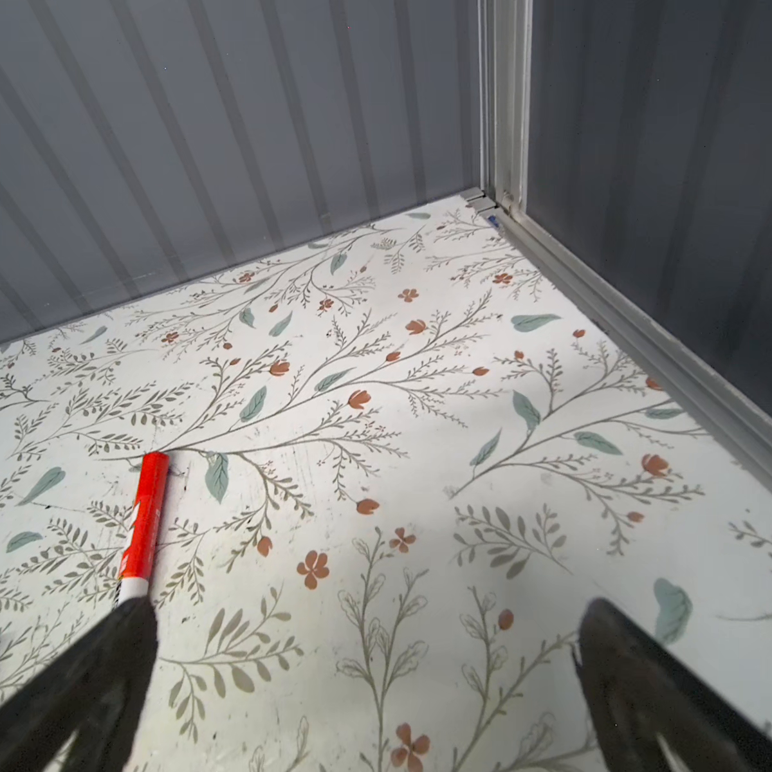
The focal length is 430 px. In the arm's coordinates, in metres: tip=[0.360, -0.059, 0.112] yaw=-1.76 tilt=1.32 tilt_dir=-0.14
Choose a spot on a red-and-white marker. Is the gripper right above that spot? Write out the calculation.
Red-and-white marker: pixel (155, 464)
Where the gripper would land: (416, 738)
Gap right in the image ~ -0.148 m
Gap up in the image ~ 0.129 m
Image right, in the arm's axes = (cos(yaw), sin(yaw)) = (cos(-1.76), sin(-1.76)) = (-0.188, -0.982)
Image up, in the arm's axes = (-sin(yaw), cos(yaw)) = (0.982, -0.188)
Move = gap right * image right + gap up * image up = -0.148 * (-0.188, -0.982) + 0.129 * (0.982, -0.188) = (0.155, 0.121) m
New position = tip + move = (0.360, -0.059) + (0.155, 0.121) = (0.515, 0.062) m
Length of the move = sqrt(0.155**2 + 0.121**2) = 0.197 m
Lined up (within 0.02 m)? 0.197 >= 0.02, so no
